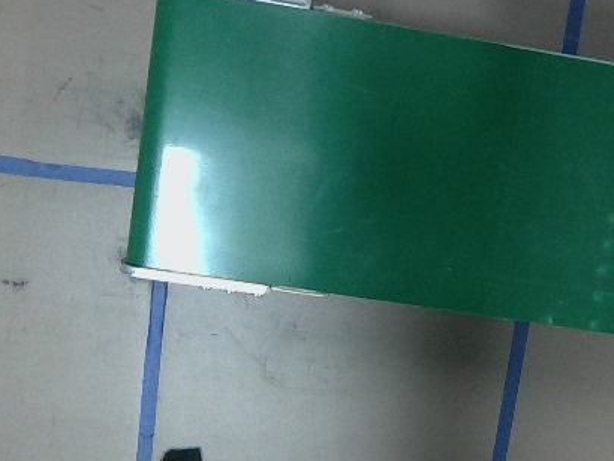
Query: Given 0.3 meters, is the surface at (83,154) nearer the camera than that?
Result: no
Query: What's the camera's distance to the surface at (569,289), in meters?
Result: 0.381 meters
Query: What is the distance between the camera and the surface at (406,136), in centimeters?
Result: 37.2 centimeters
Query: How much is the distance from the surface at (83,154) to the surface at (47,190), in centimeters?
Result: 3.3 centimeters
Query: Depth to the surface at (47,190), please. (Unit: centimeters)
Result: 45.2 centimeters
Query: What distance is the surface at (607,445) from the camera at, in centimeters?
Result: 47.5 centimeters
